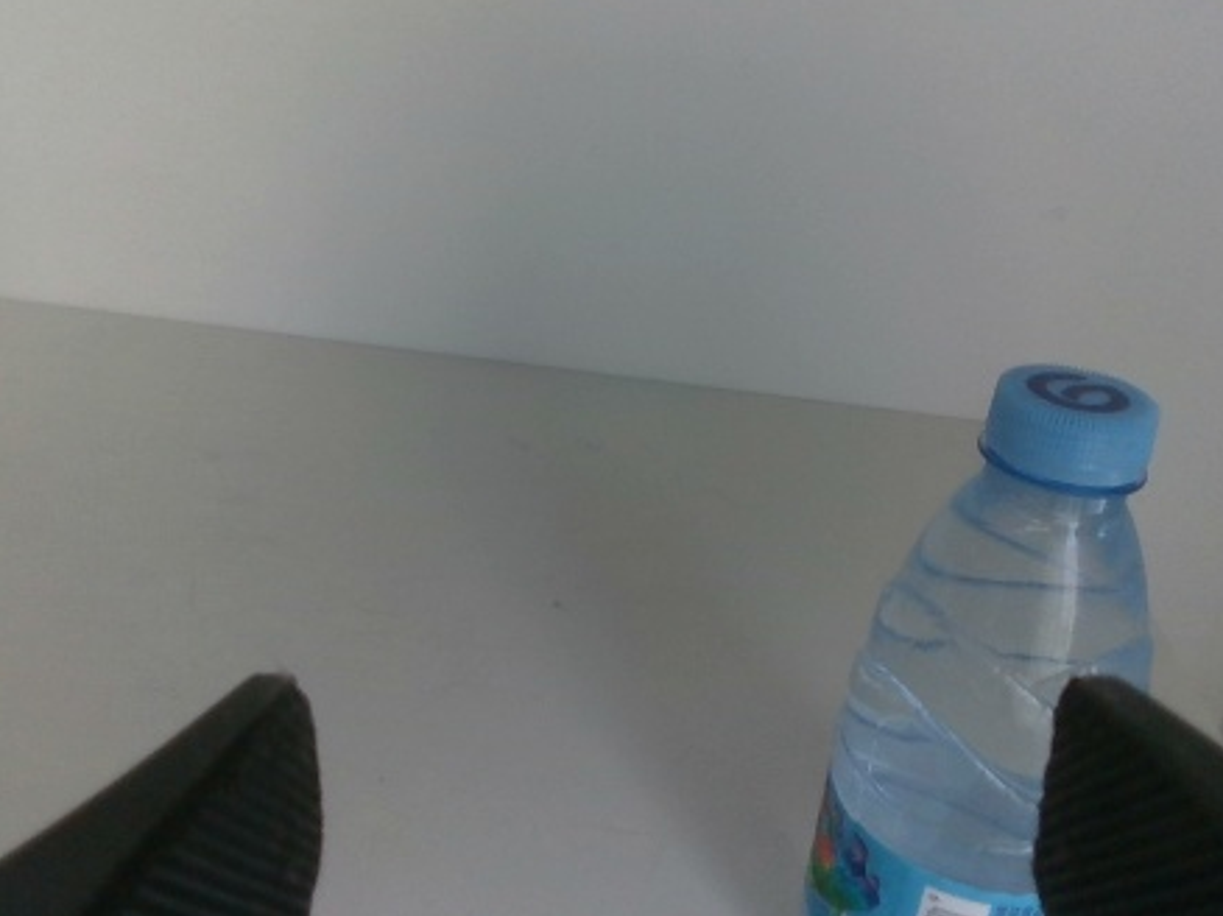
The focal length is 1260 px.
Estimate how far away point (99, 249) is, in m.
0.643
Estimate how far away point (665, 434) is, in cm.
59.9
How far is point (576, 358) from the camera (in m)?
0.659
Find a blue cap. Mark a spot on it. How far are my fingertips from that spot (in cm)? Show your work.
Where the fingertips would meet: pixel (692, 757), depth ≈ 11.9 cm
Blue cap: pixel (1073, 420), depth ≈ 23.3 cm
Forward = object depth - fingertip depth = 23.3 - 11.9 = 11.4 cm
Right of the fingertips ≈ 7.6 cm
Down from the fingertips ≈ -3.2 cm
Total distance = √(forward² + right² + down²) = √(11.4² + 7.6² + (-3.2)²) = 14.1 cm
